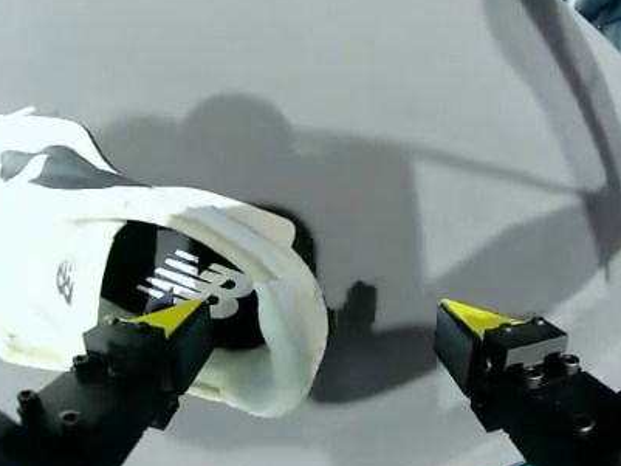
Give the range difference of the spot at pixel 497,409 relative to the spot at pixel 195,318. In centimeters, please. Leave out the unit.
-3.1
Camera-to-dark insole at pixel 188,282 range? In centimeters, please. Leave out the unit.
16.5
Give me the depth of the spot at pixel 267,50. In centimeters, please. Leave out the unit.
19.0
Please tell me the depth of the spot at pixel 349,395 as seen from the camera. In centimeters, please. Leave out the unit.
23.1
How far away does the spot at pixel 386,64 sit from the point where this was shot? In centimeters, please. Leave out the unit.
20.6
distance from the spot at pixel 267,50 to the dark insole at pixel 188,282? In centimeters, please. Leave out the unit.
15.2
